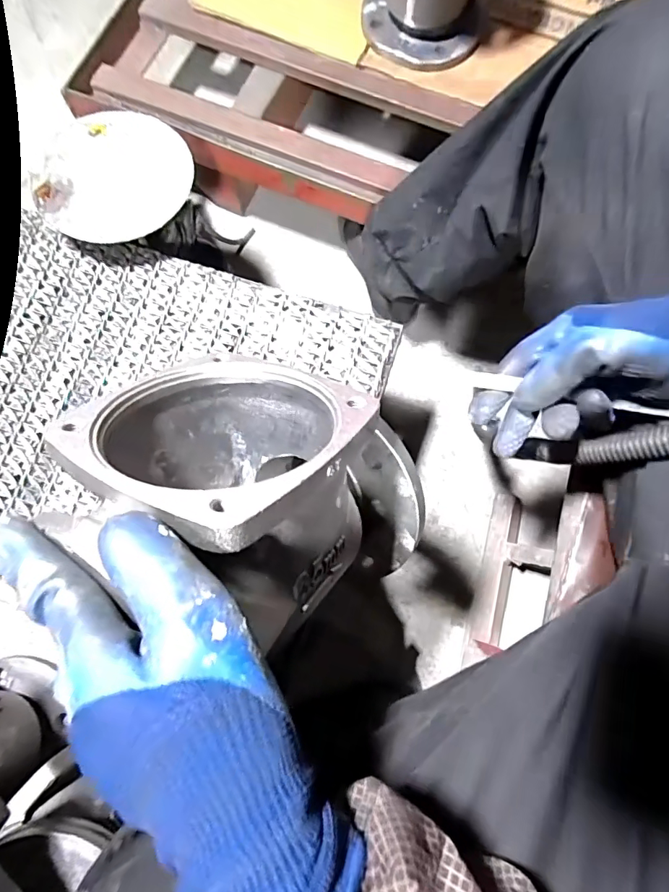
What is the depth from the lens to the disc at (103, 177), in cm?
50.8
